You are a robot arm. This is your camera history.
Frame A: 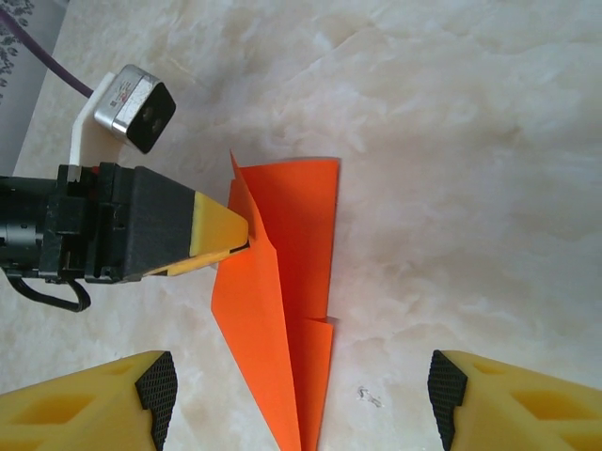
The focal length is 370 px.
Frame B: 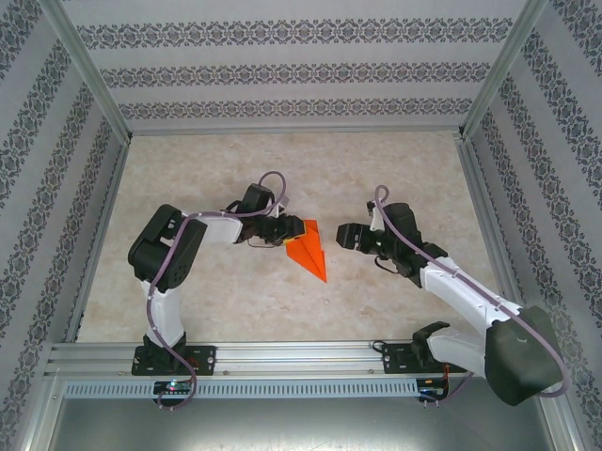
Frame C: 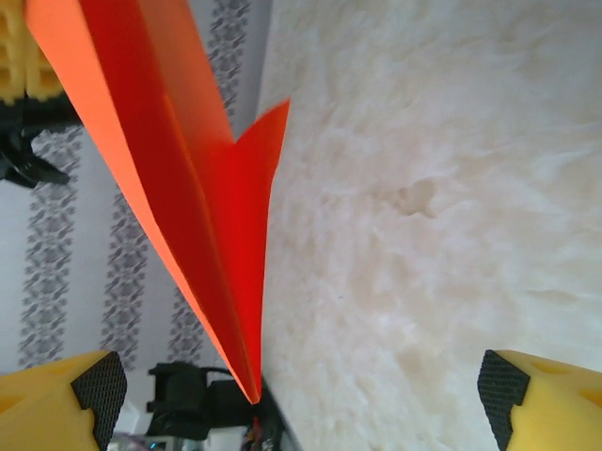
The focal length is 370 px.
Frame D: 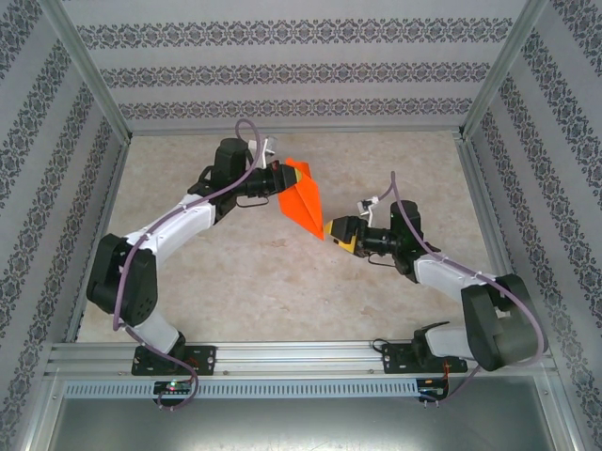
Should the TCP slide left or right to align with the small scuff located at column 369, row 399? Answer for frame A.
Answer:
Right!
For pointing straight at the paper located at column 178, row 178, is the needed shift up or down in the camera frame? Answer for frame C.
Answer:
Nudge it up.
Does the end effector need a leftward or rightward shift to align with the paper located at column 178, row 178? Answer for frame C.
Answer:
Left, as far as I can tell.
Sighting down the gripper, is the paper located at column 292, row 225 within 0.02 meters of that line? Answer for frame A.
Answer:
No
